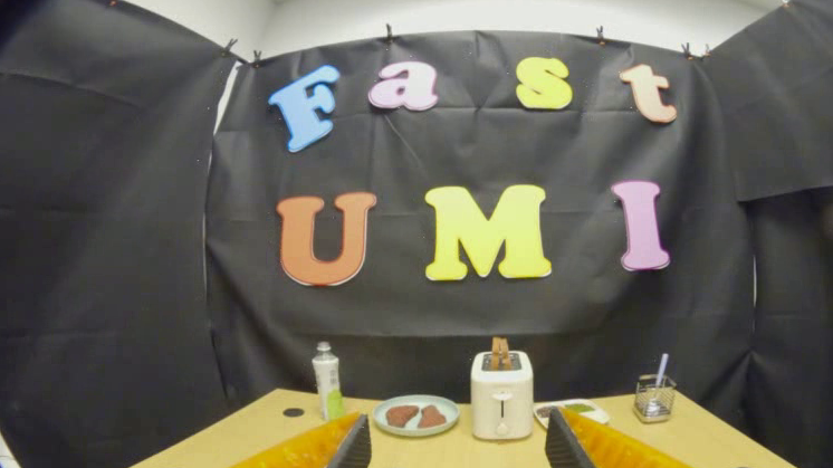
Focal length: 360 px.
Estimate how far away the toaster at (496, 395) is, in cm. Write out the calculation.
Real size ≈ 12.2 cm
Endpoints: (471, 395), (532, 395)
Size in the image = 532 - 471 = 61 px
Depth = focal length * real size / size in the image = 360 * 12.2 / 61 = 72.0 cm
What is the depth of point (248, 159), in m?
1.013
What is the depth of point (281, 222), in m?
1.015
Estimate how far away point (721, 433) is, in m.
0.508
